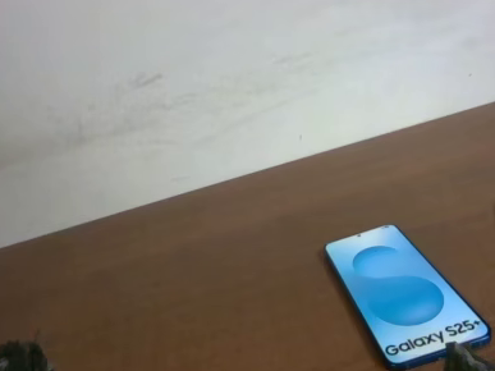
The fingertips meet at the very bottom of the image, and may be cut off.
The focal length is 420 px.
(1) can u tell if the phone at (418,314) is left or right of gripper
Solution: Right for the phone at (418,314).
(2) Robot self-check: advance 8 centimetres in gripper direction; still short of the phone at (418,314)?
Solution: Yes
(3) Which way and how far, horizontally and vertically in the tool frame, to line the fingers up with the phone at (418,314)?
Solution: Shift 12.5 centimetres right and 12.7 centimetres down.
